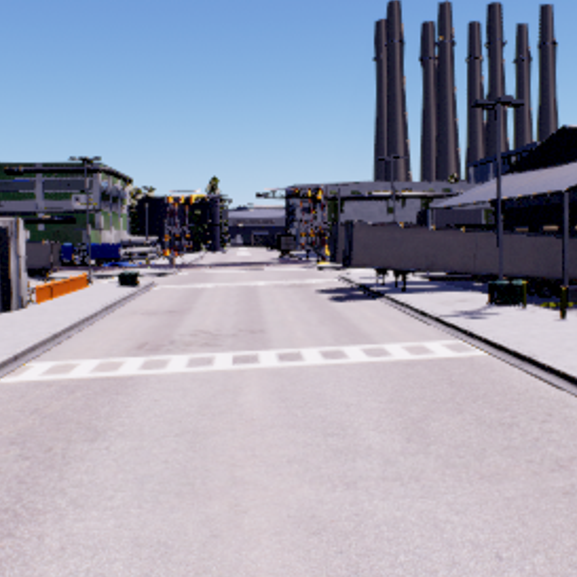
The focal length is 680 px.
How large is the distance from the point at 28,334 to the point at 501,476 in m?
21.6

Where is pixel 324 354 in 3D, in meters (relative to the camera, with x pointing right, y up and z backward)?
(1.26, -2.12, -22.13)

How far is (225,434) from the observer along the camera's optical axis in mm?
13770

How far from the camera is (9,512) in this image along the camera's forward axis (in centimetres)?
1043

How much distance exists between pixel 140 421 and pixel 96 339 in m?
13.2

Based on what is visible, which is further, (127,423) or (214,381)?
(214,381)

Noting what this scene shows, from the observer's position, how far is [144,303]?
41440 mm

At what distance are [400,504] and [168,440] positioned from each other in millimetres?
5421

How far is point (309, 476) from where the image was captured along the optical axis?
36.6 feet

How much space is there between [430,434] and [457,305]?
65.0 feet

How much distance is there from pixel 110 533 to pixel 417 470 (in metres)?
4.83

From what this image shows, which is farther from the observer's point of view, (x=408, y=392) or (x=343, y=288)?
(x=343, y=288)

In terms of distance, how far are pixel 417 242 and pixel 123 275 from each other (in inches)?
909

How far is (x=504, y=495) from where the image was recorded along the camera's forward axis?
32.5 ft

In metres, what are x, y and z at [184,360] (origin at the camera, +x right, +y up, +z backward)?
(-3.21, -2.28, -22.08)

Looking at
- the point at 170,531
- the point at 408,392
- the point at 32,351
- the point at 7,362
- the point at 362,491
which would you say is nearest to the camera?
the point at 170,531

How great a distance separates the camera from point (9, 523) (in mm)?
10047

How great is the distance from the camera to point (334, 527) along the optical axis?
30.2 ft

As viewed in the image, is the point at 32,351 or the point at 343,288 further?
the point at 343,288

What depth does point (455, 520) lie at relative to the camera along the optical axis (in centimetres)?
917

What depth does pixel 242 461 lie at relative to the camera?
475 inches

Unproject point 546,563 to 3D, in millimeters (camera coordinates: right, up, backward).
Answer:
(3071, -3243, -7876)

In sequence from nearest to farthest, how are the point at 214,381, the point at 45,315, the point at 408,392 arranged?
the point at 408,392 → the point at 214,381 → the point at 45,315
